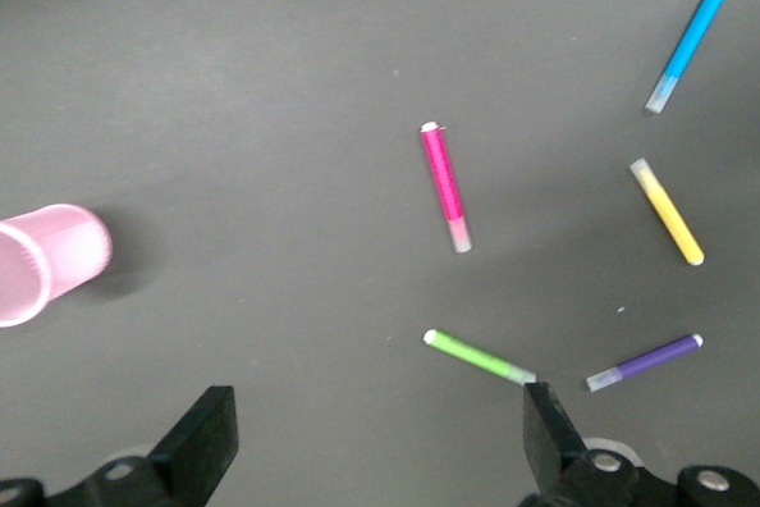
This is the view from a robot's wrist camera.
- would 33 inches of forward travel leave the gripper short of the green marker at 481,356
Yes or no?
- No
- How far must I translate sideways so my jaws align with the green marker at 481,356?
- It comes to 3.3 inches to the right.
